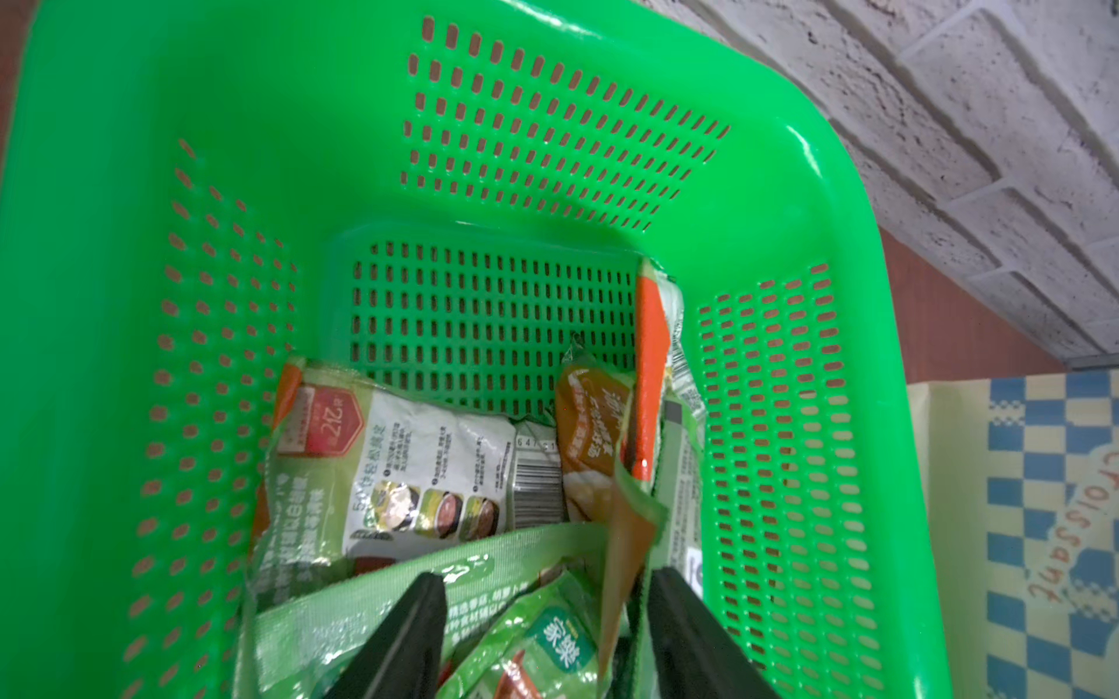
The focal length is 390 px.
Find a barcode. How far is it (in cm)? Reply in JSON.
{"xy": [538, 476], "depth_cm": 17.1}
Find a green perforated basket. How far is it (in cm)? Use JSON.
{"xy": [386, 187], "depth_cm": 16.4}
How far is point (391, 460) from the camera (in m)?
0.141
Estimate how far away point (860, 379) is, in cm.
16.5
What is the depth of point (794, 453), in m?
0.183
